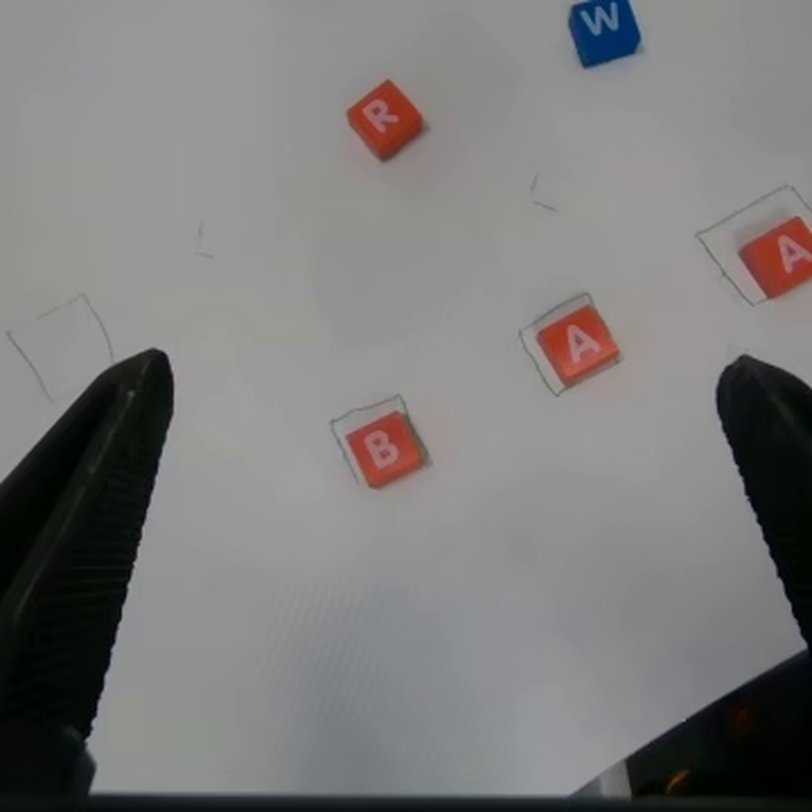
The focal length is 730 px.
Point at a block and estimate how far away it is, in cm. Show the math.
Position in the image: (384, 116)
Endpoints: (366, 95), (405, 144)
Size in the image = sqrt((405 - 366)^2 + (144 - 95)^2) = 63 px
Physical size: about 3.4 cm
Distance = focal length * physical size / size in the image = 730 * 3.4 / 63 = 39.4 cm
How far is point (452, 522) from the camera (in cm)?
37.4
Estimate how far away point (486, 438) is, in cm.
37.8
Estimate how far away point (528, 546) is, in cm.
36.9
